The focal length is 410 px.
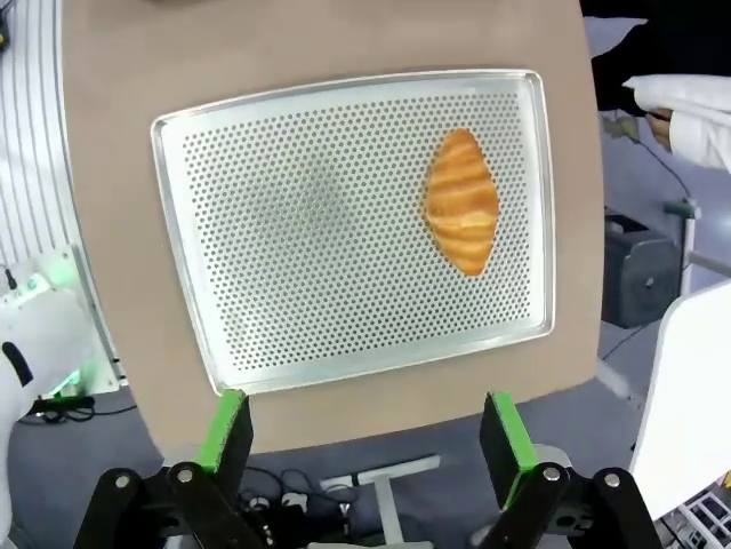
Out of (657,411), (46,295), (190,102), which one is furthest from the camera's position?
(657,411)

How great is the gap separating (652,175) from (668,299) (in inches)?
26.00

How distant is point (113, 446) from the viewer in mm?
1442

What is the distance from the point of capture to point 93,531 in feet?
0.22

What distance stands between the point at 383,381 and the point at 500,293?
16.9 cm

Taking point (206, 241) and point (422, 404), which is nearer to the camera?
point (206, 241)

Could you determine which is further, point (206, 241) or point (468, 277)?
point (468, 277)

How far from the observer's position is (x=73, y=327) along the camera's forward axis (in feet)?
1.62

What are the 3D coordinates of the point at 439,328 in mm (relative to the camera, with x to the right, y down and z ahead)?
(81, 52, 459)

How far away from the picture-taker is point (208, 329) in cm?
42.5

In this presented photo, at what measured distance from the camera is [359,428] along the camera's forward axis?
0.49 m

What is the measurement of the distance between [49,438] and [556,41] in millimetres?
2185

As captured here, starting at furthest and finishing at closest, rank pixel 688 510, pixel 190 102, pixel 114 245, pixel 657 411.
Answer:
1. pixel 688 510
2. pixel 657 411
3. pixel 114 245
4. pixel 190 102

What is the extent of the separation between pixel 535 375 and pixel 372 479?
4.253 feet

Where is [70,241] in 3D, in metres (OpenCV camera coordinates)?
(-0.442, -0.060, 0.507)

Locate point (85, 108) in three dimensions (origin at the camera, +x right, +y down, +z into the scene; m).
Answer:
(-0.300, -0.185, 0.342)

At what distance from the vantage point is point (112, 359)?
1.832 ft

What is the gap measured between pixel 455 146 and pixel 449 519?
6.338 ft

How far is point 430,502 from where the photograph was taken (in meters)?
1.72

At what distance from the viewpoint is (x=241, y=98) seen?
357 mm

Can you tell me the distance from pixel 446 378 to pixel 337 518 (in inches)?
57.96

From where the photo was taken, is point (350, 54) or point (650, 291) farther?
point (650, 291)

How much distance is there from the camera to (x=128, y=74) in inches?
13.40
